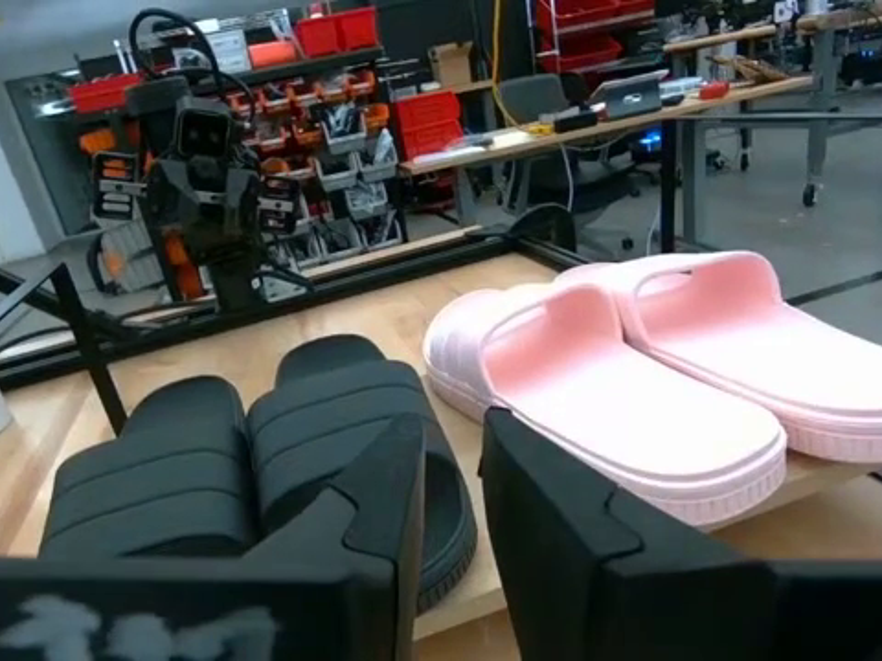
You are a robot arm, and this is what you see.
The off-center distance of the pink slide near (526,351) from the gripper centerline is 69 mm right.
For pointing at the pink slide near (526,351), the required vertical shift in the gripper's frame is down.
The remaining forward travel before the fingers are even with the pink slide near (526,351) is 228 mm.
